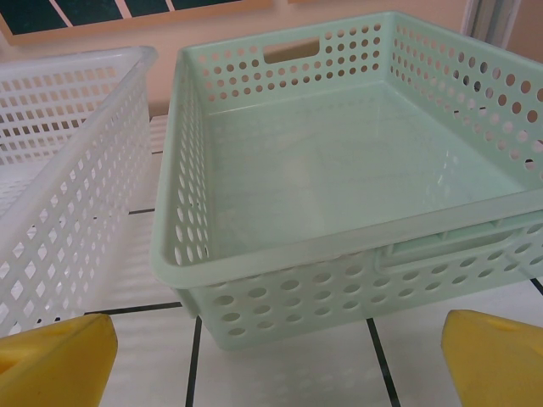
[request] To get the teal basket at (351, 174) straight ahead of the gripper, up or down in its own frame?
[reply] In the gripper's frame, the vertical direction toward the teal basket at (351, 174) is down.
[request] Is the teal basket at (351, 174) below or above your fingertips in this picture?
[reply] In the picture, the teal basket at (351, 174) is above the fingertips.
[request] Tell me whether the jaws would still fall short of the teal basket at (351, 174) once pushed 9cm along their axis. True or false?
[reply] true
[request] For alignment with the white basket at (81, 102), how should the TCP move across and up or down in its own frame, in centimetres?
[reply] Before approaching the white basket at (81, 102), the arm must first move 20.0cm left and 1.6cm up.
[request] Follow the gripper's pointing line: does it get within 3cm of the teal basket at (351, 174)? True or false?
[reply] false
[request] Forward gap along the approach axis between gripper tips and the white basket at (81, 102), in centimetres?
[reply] The axial distance from the jaws to the white basket at (81, 102) is 28.8cm.
